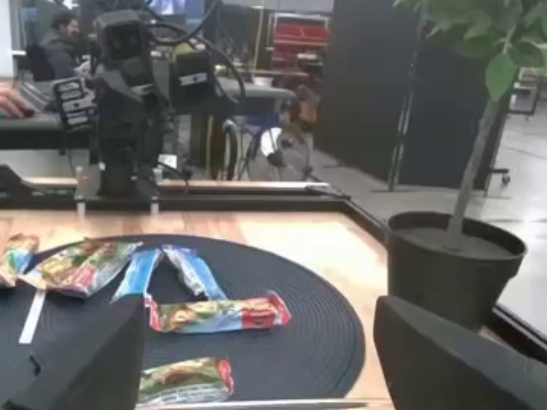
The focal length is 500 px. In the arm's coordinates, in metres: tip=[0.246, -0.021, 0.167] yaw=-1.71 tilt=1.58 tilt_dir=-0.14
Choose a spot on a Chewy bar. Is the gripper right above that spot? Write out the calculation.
Chewy bar: at (194, 380)
Going straight down, the gripper lands: below the picture
Error right in the picture: about -0.009 m
Error up in the picture: about 0.200 m
Picture right, in the arm's axes = (cos(yaw), sin(yaw)) = (cos(-1.71), sin(-1.71)) = (-0.139, -0.990)
Picture up, in the arm's axes = (-sin(yaw), cos(yaw)) = (0.990, -0.139)
Move = error right * picture right + error up * picture up = -0.009 * (-0.139, -0.990) + 0.200 * (0.990, -0.139) = (0.199, -0.019) m
Target = tip + move = (0.246, -0.021) + (0.199, -0.019) = (0.445, -0.040) m
Length of the move = sqrt(0.199^2 + (-0.019)^2) = 0.200 m
Lined up (within 0.02 m)? 0.200 >= 0.02, so no
